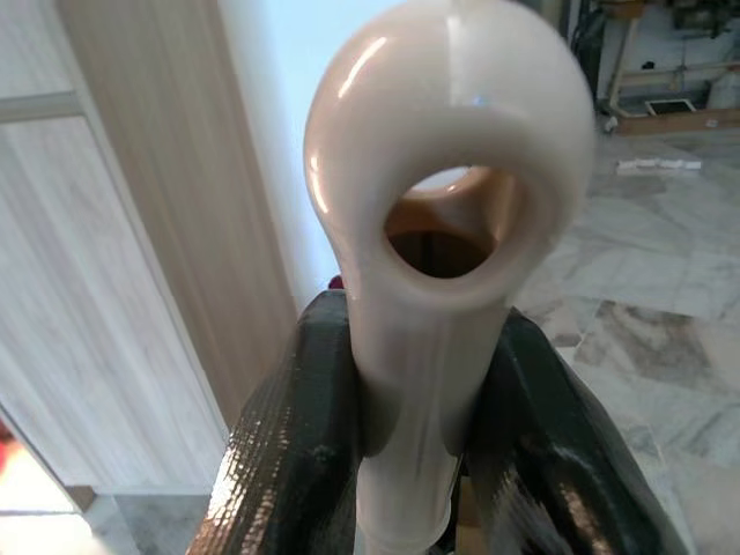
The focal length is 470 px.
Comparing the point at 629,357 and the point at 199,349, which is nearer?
the point at 199,349

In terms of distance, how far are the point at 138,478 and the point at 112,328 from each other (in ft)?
1.17

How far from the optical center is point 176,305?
2.110 ft

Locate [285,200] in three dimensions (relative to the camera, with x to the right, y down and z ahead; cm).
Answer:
(-19.9, -16.8, 102.9)

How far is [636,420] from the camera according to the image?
1.01 meters

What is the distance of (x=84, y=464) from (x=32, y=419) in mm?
126

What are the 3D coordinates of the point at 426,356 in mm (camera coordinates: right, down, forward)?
(7, 11, 62)

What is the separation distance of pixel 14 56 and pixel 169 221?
234 millimetres

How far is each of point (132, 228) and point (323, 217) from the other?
60.5 centimetres

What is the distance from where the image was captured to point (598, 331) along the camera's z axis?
4.153 feet

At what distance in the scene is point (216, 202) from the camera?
0.79 meters

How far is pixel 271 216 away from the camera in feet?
3.41

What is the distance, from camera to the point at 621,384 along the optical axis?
1.10 m

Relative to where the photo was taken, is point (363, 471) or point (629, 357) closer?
point (363, 471)

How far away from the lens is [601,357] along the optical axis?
3.874 feet

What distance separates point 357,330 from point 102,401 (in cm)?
84.6

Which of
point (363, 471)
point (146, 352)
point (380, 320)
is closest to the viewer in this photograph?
point (380, 320)

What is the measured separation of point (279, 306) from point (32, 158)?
0.58 metres

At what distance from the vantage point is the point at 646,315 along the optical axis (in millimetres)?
1306

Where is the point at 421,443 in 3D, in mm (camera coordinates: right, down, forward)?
(7, 27, 76)

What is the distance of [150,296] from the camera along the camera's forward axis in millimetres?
638

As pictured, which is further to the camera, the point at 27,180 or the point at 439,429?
the point at 27,180

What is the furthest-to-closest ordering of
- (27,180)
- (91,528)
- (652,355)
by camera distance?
(652,355), (91,528), (27,180)
